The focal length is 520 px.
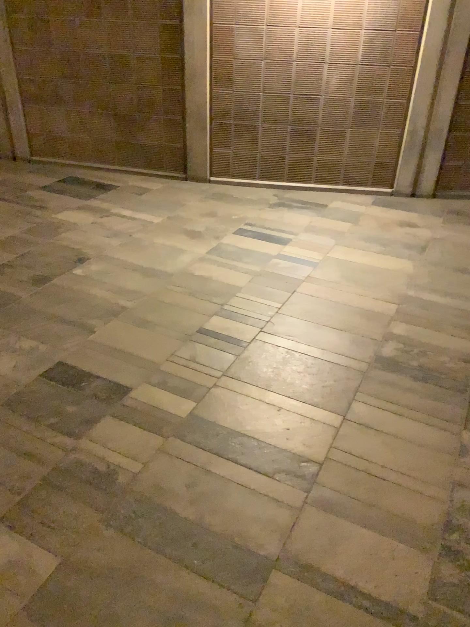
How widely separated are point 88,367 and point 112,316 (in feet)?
1.53

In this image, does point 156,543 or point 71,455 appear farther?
point 71,455

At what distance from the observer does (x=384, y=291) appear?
3221 mm

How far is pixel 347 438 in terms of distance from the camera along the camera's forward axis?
2.15m

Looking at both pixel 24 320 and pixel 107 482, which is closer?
pixel 107 482

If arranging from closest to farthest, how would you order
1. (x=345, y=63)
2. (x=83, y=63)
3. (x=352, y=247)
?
(x=352, y=247) → (x=345, y=63) → (x=83, y=63)

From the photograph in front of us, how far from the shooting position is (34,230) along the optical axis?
153 inches

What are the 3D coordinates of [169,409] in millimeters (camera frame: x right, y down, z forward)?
(-286, 449, 2281)

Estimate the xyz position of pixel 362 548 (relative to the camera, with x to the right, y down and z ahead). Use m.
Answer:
(0.42, 0.80, 1.71)

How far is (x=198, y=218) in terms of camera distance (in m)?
4.18

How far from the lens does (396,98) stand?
171 inches

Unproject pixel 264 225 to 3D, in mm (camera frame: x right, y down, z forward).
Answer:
(239, -640, 4094)

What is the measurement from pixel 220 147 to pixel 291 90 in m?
0.80

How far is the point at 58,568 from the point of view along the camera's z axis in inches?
64.3

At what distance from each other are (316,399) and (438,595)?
93cm

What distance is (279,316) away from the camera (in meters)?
2.95

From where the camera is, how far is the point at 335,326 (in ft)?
9.43

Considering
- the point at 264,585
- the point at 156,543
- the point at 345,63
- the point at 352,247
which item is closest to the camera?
the point at 264,585

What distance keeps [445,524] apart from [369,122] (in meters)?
3.58

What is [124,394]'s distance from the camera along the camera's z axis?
7.72 feet

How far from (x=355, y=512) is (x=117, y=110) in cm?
419

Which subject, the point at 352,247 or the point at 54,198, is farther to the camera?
the point at 54,198

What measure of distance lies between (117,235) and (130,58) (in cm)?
179
